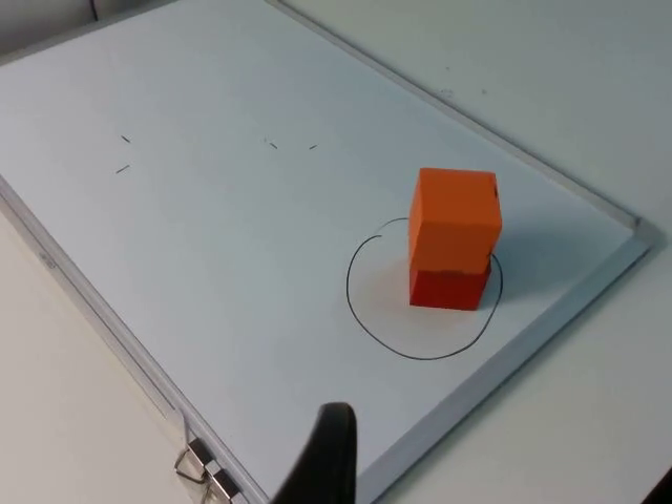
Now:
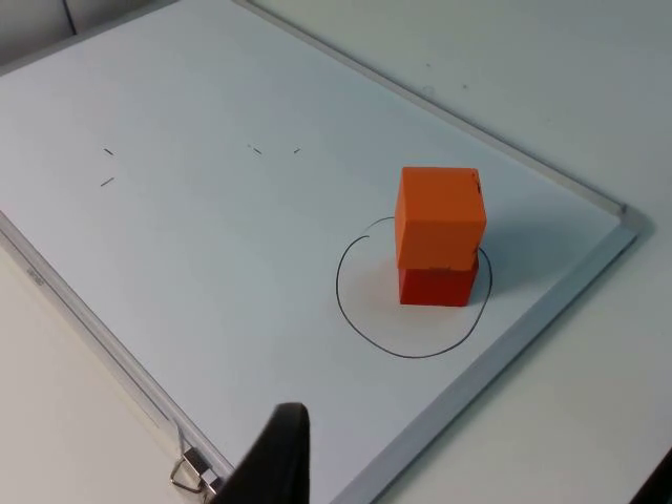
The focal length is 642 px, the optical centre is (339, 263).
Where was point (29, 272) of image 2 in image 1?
[41, 255]
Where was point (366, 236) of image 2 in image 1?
[379, 236]
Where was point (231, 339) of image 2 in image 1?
[240, 332]
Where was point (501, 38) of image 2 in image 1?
[520, 44]
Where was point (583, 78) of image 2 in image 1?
[601, 88]
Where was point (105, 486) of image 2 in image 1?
[109, 473]
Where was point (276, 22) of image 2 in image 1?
[296, 18]
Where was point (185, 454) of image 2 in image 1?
[190, 444]
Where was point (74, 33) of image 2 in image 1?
[95, 18]
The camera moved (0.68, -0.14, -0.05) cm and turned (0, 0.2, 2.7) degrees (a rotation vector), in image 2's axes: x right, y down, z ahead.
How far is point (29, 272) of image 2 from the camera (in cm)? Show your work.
In image 1: (41, 255)
Lens distortion: small
Corrected for the turn = (41, 255) rotated by (0, -0.2, -2.7) degrees = (38, 269)
Shift in x = 38 - 29 = 9 px, too small to triangulate
Depth ≈ 50.0 cm
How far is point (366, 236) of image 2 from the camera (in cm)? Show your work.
In image 1: (379, 236)
Lens distortion: small
Corrected for the turn = (379, 236) rotated by (0, -0.2, -2.7) degrees = (375, 234)
Shift in x = 375 - 366 = 9 px, too small to triangulate
Depth ≈ 52.4 cm
